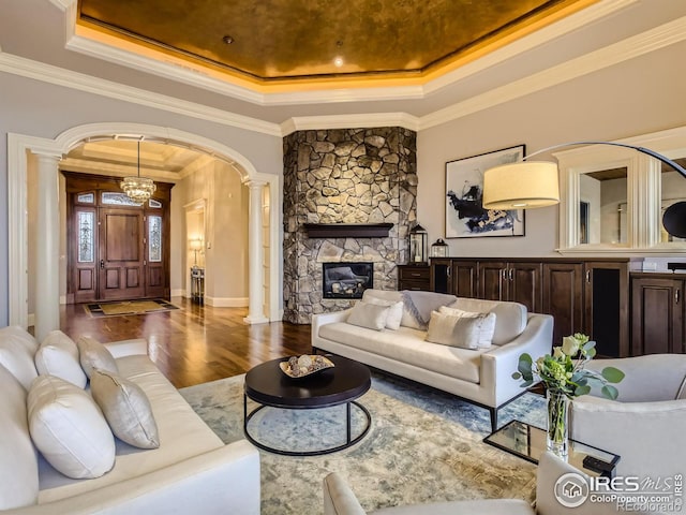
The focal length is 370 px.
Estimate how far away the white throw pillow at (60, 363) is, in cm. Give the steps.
Edges: (50, 332), (84, 388)
Physical size ≈ 34.9 cm
Size in pixels = √((84 - 50)² + (388 - 332)²) = 66 px
Depth = focal length × physical size / size in pixels = 370 × 34.9 / 66 = 195.7 cm
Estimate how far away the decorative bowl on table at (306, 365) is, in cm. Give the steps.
Edges: (281, 370), (331, 360)
Physical size ≈ 36.4 cm
Size in pixels = √((331 - 281)² + (370 - 360)²) = 51 px
Depth = focal length × physical size / size in pixels = 370 × 36.4 / 51 = 264.1 cm
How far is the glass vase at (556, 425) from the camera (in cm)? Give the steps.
Edges: (558, 392), (558, 457)
Physical size ≈ 28.2 cm
Size in pixels = 457 - 392 = 65 px
Depth = focal length × physical size / size in pixels = 370 × 28.2 / 65 = 160.5 cm
